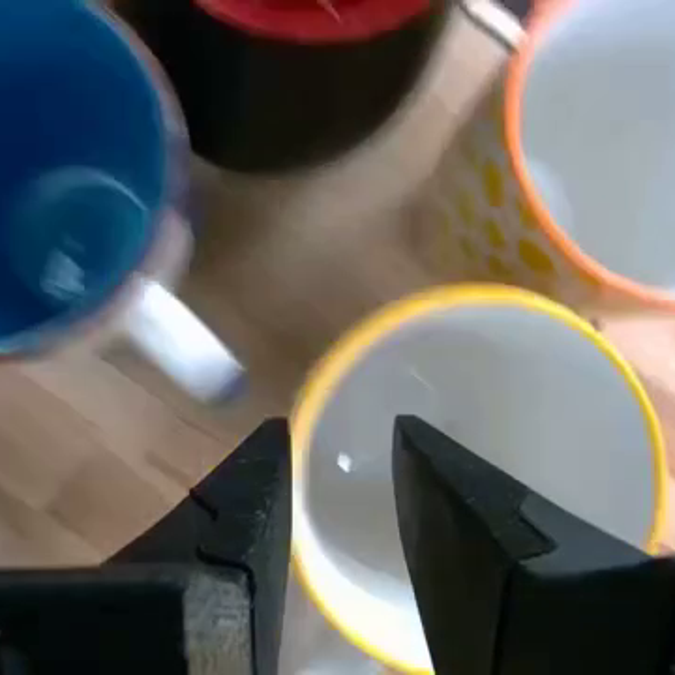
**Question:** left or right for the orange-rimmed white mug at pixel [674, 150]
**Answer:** Right

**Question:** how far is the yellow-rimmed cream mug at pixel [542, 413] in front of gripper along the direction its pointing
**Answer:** 37 millimeters

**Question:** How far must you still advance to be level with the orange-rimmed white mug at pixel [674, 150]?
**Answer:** 71 millimeters

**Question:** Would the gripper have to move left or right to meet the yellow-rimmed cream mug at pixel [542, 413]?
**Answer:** Right

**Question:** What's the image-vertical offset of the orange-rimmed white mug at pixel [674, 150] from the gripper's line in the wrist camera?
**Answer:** Up 46 millimeters

